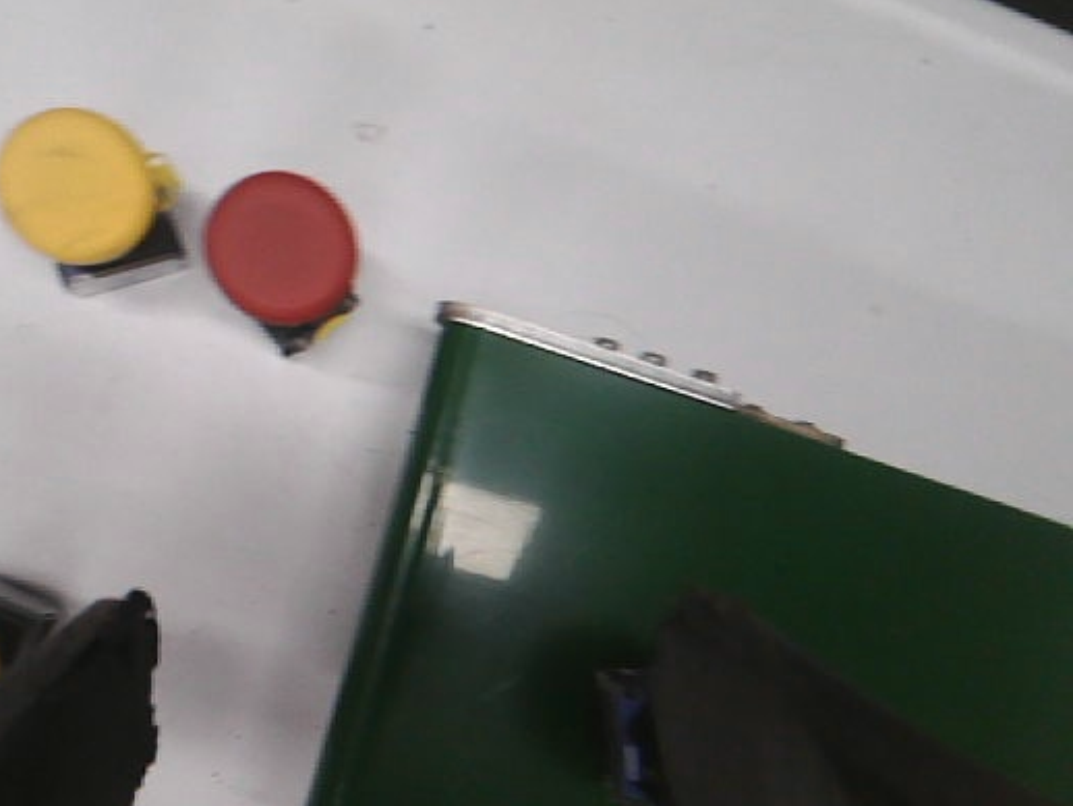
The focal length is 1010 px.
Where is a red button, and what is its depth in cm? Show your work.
Location: (282, 253)
Edges: (227, 193), (338, 304)
Apparent span = √((338 − 227)² + (304 − 193)²) = 157 px
True span ≈ 3.8 cm
Distance from the camera = focal length × true span / apparent span = 1010 × 3.8 / 157 = 24.4 cm
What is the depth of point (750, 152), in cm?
34.7
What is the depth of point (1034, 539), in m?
0.280
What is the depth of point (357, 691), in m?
0.261
